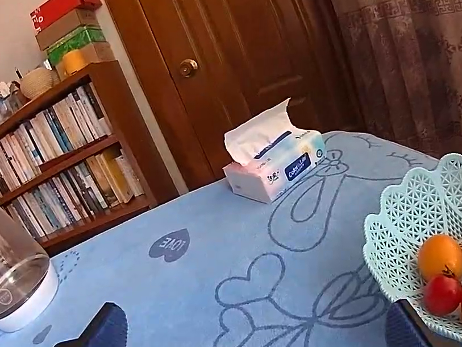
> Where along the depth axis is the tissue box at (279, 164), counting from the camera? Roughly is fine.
about 46 cm
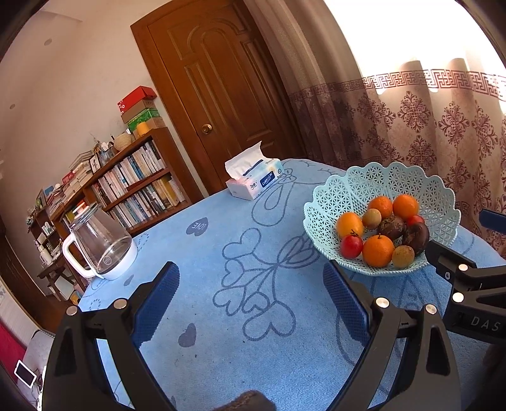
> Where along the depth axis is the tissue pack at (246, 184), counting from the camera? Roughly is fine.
about 44 cm
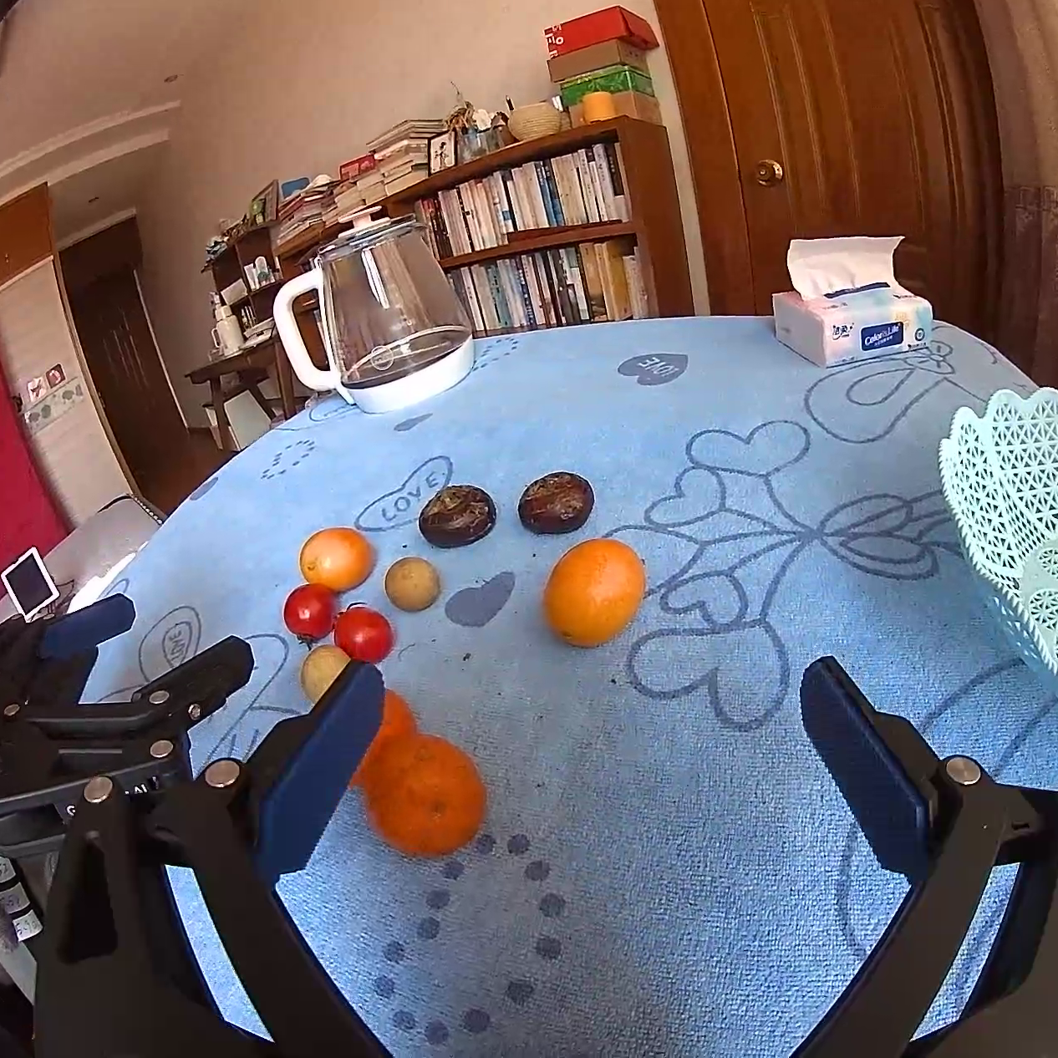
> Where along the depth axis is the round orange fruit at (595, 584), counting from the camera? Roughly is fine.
about 19 cm
